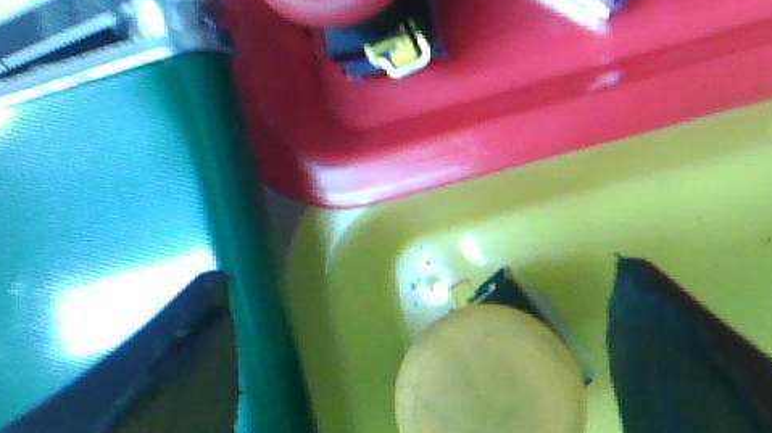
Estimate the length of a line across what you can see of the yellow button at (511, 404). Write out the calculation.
Actual span ≈ 3.7 cm
Opposite edges: (395, 404), (584, 404)
Span in the image = 584 - 395 = 189 px
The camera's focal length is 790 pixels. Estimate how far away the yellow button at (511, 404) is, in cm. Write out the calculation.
Depth = focal length × actual span / span in the image = 790 × 3.7 / 189 = 15.5 cm
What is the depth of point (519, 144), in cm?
20.5
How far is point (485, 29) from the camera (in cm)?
24.0
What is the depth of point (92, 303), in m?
0.178
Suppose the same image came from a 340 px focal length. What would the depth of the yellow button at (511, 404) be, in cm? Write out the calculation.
Depth = focal length × actual span / span in the image = 340 × 3.7 / 189 = 6.7 cm
